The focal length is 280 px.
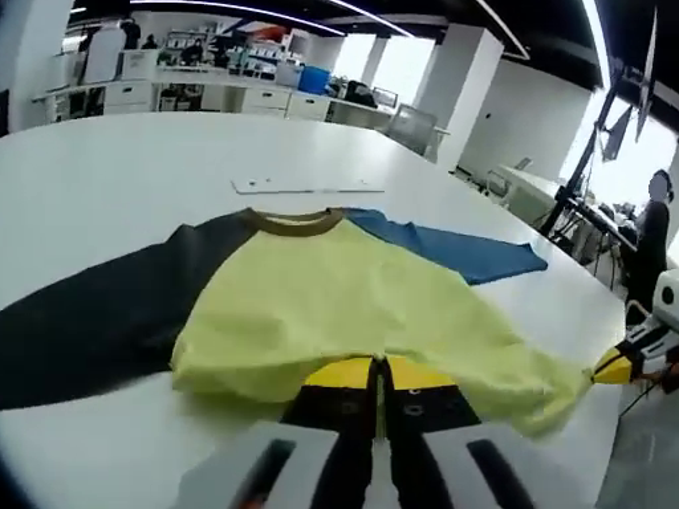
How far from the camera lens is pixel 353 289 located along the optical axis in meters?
0.285

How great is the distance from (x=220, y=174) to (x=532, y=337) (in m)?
0.529

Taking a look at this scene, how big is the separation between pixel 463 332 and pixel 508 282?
0.185 m

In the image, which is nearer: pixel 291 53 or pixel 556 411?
pixel 556 411

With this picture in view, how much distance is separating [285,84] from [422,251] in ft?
8.677

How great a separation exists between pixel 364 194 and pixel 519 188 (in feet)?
7.176

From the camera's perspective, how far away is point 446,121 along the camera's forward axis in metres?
3.581

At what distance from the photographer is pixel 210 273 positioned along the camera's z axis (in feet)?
0.818

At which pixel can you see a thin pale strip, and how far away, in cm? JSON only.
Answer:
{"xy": [304, 183], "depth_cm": 47.3}

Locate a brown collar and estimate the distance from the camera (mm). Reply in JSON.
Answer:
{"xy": [295, 220], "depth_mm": 362}

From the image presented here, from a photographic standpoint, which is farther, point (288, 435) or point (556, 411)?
point (556, 411)

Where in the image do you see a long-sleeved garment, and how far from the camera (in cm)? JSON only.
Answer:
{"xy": [338, 293], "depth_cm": 27.5}

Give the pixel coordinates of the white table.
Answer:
[85, 167]

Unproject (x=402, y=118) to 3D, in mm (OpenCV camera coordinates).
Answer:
(652, -1471, 2717)

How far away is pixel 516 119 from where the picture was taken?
364.8cm

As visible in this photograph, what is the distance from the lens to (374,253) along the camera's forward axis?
0.344m

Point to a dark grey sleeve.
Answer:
(72, 326)

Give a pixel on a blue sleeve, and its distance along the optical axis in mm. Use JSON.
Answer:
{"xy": [456, 247], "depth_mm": 424}

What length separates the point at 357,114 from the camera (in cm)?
270.9

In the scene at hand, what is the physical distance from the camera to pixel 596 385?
8.59 inches

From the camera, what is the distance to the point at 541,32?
209.9cm

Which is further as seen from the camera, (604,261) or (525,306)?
(604,261)

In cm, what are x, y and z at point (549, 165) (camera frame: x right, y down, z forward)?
(335.5, -143.5, 340.2)
